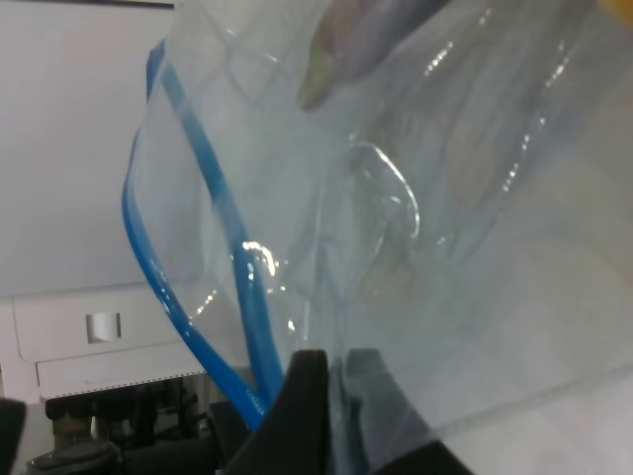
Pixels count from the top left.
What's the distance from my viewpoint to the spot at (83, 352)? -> approximately 1427 mm
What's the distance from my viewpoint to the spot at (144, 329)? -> approximately 1451 mm
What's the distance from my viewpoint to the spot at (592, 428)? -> approximately 232 mm
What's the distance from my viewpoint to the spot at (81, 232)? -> approximately 879 mm
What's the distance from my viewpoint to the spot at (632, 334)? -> approximately 224 mm
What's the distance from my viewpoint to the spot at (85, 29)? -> approximately 785 mm
